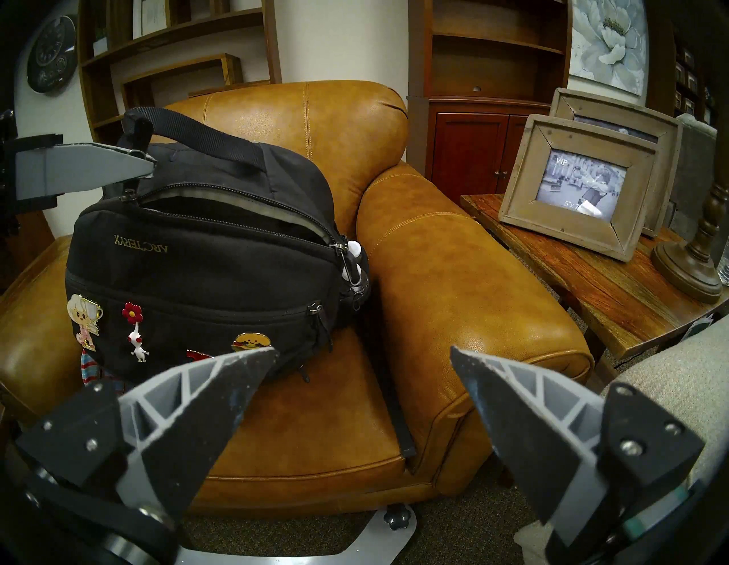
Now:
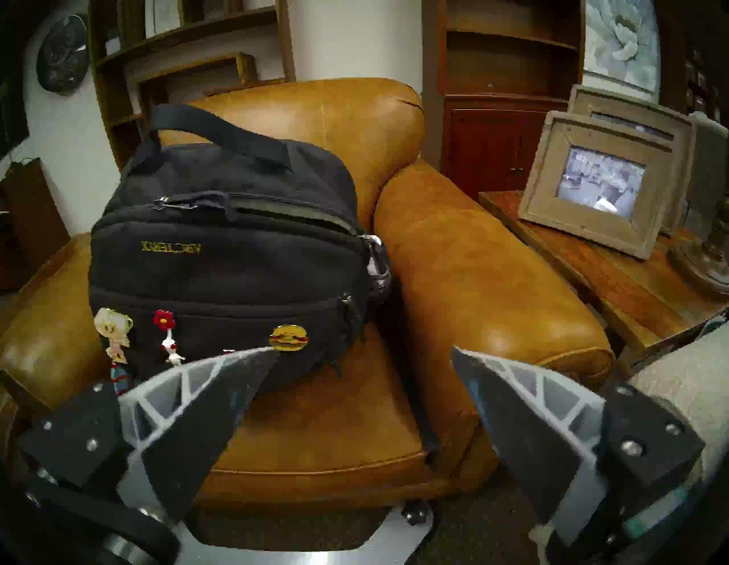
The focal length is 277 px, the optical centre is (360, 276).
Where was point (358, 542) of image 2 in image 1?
[342, 547]
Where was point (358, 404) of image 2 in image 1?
[336, 408]
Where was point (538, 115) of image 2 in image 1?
[521, 119]
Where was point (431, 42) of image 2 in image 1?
[417, 46]
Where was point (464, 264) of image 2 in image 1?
[441, 267]
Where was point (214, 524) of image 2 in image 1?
[197, 530]
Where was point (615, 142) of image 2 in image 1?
[596, 144]
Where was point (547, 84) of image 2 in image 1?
[533, 88]
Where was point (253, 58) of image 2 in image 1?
[239, 60]
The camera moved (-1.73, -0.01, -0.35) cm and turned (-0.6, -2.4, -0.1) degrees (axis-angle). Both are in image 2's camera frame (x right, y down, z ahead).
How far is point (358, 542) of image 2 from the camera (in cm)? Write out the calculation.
In image 1: (342, 547)
Lens distortion: too large to triangulate
Depth by eye: about 58.8 cm
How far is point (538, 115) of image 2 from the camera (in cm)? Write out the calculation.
In image 1: (521, 119)
Lens distortion: too large to triangulate
Depth by eye: about 130.5 cm
